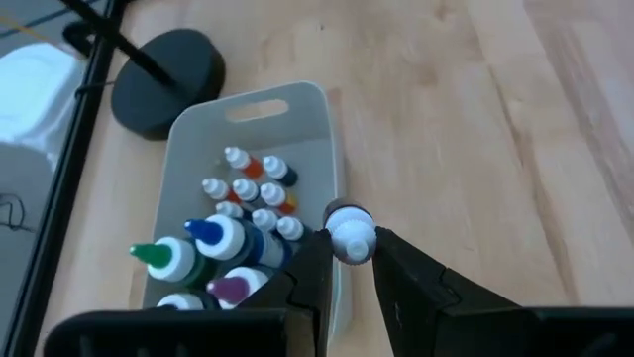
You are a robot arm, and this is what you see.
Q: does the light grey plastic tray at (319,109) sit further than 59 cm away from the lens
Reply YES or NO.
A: NO
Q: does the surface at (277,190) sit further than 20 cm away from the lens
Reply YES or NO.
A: YES
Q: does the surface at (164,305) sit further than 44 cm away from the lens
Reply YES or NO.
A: NO
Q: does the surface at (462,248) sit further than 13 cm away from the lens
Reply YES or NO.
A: YES
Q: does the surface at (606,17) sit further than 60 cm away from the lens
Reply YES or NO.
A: NO
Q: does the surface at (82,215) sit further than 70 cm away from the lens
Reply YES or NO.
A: NO
